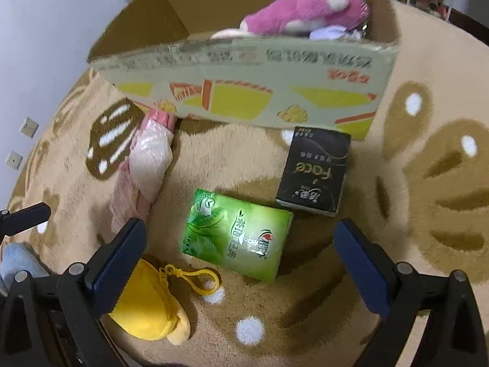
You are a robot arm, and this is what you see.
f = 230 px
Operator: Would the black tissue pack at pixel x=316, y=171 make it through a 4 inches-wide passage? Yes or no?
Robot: yes
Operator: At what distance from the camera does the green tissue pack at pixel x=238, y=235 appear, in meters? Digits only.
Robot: 0.152
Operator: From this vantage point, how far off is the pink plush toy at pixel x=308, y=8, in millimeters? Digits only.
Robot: 155
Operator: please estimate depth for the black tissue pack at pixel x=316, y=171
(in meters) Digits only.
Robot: 0.161
